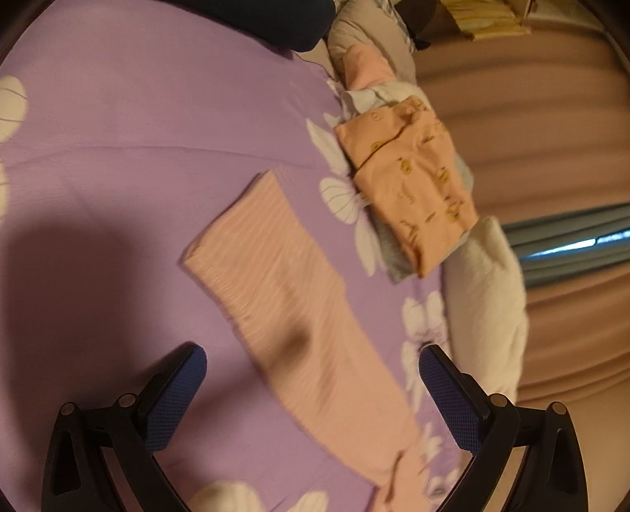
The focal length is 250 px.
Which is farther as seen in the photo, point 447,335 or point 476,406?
point 447,335

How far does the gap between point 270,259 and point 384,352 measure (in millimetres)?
222

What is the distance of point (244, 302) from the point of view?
136 millimetres

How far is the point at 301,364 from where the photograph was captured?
162 mm

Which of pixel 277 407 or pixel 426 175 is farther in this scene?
pixel 426 175

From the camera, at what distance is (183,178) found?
4.71 inches

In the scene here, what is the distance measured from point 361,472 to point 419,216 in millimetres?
347

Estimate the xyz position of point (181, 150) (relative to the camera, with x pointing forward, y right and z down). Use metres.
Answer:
(0.121, -0.075, -0.062)

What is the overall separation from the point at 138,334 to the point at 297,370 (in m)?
0.108

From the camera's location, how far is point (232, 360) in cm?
12.1

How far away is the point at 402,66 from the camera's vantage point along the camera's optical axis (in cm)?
56.8

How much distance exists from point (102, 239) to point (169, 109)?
89mm

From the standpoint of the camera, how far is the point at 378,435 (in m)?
0.235

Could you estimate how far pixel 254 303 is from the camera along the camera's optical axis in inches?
5.59

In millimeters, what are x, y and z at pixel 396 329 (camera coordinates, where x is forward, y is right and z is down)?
(358, 125, 110)

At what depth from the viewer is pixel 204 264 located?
12.0 cm

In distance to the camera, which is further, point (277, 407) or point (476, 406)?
point (277, 407)

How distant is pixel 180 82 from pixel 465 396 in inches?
8.85

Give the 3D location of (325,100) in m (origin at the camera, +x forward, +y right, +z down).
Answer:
(0.319, 0.015, -0.227)

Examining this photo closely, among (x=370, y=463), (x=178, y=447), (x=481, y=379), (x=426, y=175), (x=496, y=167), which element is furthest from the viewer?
(x=496, y=167)

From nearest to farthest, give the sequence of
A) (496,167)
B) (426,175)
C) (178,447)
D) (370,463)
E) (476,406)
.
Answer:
(476,406) → (178,447) → (370,463) → (426,175) → (496,167)

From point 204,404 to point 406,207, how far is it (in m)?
0.338

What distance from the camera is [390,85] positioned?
382 millimetres
